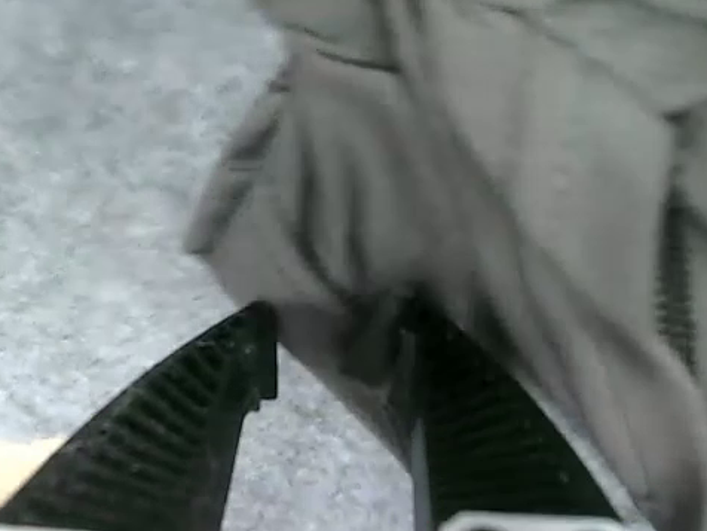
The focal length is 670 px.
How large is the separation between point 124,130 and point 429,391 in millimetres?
66

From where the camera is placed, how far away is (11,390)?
0.490 ft

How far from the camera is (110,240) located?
0.408 ft

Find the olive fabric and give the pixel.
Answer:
[551, 112]

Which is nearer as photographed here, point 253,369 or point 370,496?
point 253,369

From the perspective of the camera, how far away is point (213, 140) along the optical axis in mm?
111

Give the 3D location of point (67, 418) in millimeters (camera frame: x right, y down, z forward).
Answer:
(-66, 35, 154)

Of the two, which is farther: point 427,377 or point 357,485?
point 357,485

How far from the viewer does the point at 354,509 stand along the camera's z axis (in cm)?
16.7

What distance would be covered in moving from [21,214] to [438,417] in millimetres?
83

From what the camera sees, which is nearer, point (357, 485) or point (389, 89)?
point (389, 89)

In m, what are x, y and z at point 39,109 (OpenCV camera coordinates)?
(-0.052, -0.026, 0.109)

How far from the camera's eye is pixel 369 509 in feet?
0.545

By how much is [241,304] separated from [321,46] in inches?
2.03

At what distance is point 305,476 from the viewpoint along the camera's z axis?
161 millimetres

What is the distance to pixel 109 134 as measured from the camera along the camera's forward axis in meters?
0.112

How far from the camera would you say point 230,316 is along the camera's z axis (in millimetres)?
124
